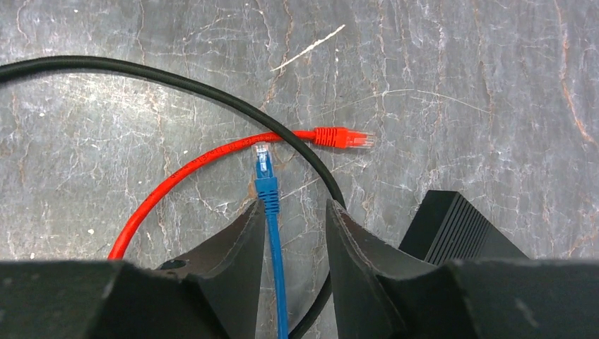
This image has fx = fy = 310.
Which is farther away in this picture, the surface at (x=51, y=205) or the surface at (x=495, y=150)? The surface at (x=495, y=150).
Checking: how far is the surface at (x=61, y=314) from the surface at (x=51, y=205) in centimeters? Roughly 15.7 centimeters.
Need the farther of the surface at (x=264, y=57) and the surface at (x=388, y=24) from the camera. The surface at (x=388, y=24).
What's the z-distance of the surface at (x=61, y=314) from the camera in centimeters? Roughly 3.1 centimeters.
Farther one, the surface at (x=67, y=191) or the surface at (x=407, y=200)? The surface at (x=407, y=200).
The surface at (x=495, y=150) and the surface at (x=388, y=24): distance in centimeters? Roughly 14.8 centimeters.
